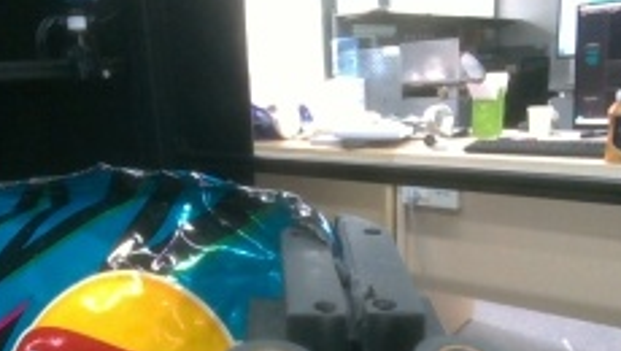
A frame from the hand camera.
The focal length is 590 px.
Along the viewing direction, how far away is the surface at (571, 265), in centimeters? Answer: 148.2 centimeters
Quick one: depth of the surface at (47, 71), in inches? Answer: 52.6 inches
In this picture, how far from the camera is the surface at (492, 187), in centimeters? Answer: 111.4 centimeters
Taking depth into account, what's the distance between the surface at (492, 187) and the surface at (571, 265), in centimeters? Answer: 52.2 centimeters
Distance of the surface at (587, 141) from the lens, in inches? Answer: 63.8 inches
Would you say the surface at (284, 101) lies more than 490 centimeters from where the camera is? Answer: no
